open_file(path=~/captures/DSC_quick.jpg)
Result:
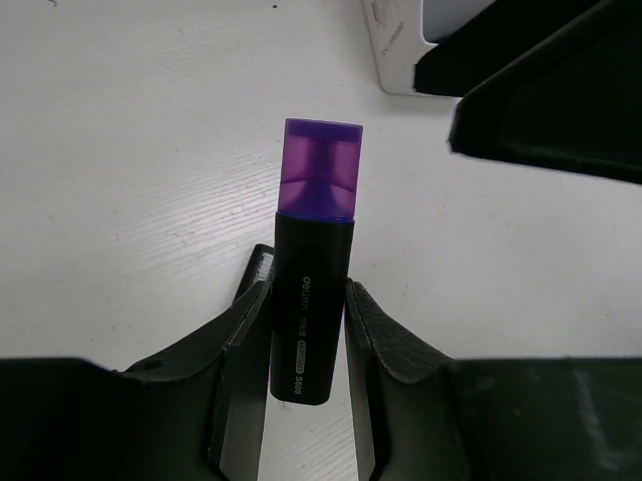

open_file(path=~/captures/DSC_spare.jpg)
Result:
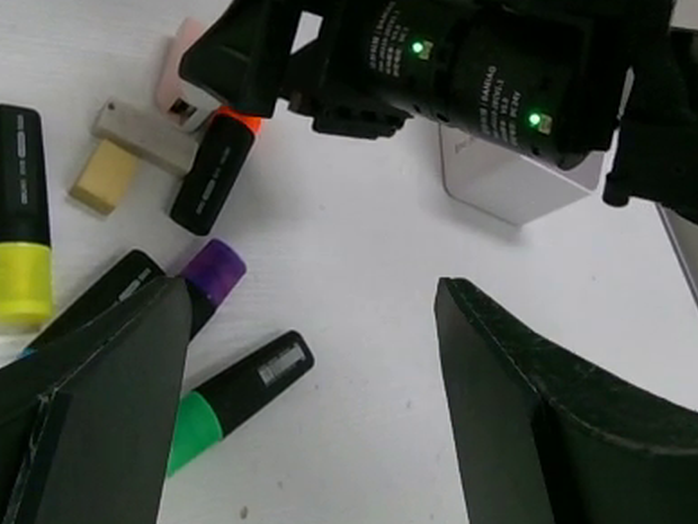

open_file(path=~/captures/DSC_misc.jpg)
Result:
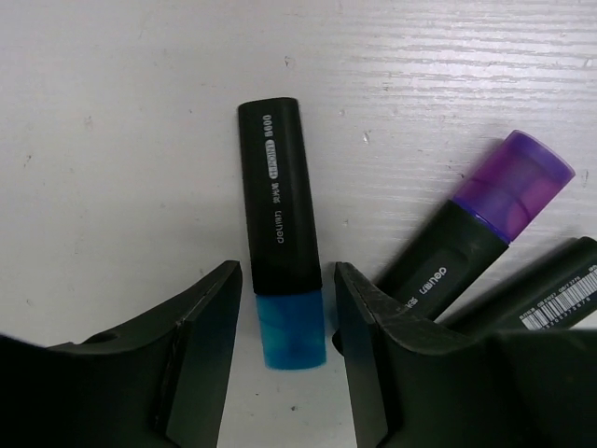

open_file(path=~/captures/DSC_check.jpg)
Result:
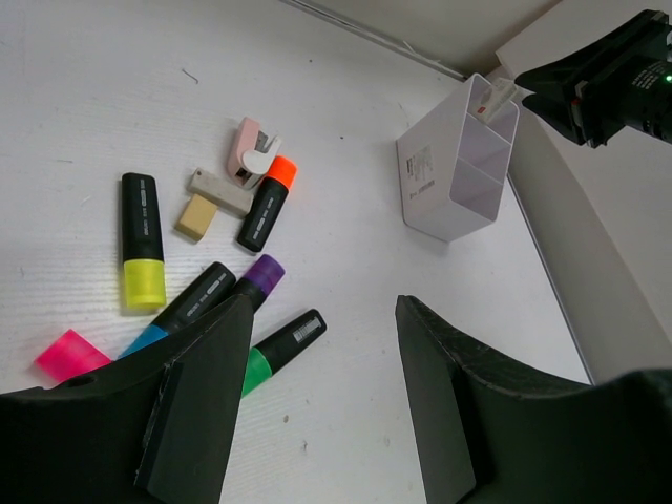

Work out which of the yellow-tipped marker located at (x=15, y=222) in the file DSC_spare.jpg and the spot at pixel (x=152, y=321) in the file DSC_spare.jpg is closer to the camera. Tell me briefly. the spot at pixel (x=152, y=321) in the file DSC_spare.jpg
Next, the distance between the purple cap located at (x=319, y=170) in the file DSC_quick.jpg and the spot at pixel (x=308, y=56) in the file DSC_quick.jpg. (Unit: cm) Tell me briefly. Looks like 28.1cm.
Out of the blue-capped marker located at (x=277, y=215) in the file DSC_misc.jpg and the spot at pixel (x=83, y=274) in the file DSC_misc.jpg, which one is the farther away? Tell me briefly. My answer is the spot at pixel (x=83, y=274) in the file DSC_misc.jpg.
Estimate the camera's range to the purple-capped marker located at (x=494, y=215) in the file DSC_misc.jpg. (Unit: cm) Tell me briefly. Depth: 12.4cm.
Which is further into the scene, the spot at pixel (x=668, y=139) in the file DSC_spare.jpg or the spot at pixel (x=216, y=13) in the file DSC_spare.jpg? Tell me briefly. I think the spot at pixel (x=216, y=13) in the file DSC_spare.jpg.
